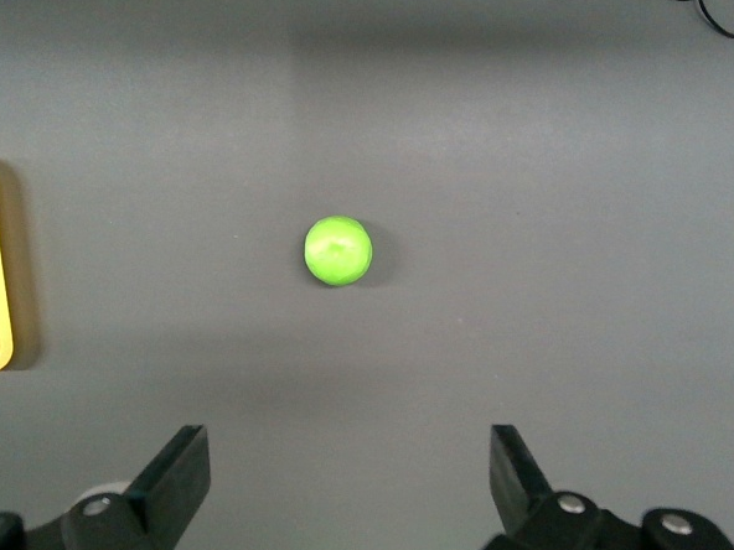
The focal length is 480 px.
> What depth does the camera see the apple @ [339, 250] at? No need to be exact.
515 millimetres.
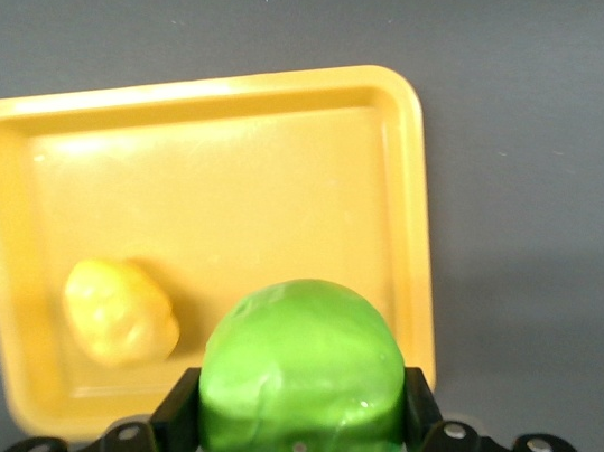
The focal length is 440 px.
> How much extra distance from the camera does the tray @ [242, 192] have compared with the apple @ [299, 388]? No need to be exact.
213 millimetres.
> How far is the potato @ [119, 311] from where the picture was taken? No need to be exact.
289 millimetres.
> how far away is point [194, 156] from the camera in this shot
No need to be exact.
332 millimetres.
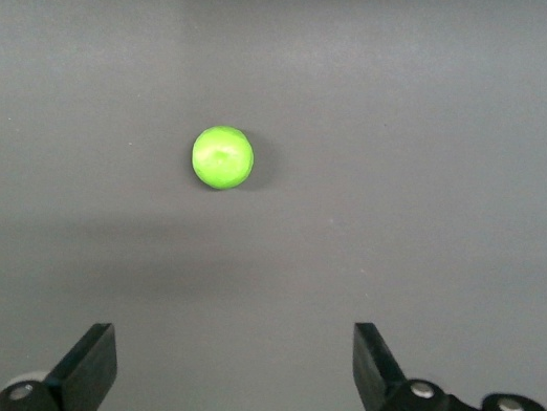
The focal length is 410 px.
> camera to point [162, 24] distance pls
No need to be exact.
505 millimetres.
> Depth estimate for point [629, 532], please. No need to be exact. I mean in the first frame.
102 millimetres.
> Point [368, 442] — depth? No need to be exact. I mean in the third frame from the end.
628 millimetres.
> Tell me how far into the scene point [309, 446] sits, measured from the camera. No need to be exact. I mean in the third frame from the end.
630 millimetres.
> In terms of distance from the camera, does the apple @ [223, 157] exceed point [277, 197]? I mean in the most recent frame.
Nope.
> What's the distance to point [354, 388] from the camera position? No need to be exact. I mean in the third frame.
637 millimetres.
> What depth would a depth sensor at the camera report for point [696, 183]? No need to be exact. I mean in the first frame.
566 millimetres.
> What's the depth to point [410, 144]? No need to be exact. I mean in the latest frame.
553 millimetres.
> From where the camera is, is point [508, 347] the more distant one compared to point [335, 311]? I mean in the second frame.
Yep.
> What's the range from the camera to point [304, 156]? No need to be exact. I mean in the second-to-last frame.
327 millimetres.
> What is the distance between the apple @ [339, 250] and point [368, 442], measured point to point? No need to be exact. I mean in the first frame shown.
272 millimetres.
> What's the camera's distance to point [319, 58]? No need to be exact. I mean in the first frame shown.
553 millimetres.
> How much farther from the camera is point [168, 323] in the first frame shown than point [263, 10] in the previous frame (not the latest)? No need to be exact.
285 millimetres.
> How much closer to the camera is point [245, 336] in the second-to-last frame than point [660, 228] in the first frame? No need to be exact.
445 millimetres.
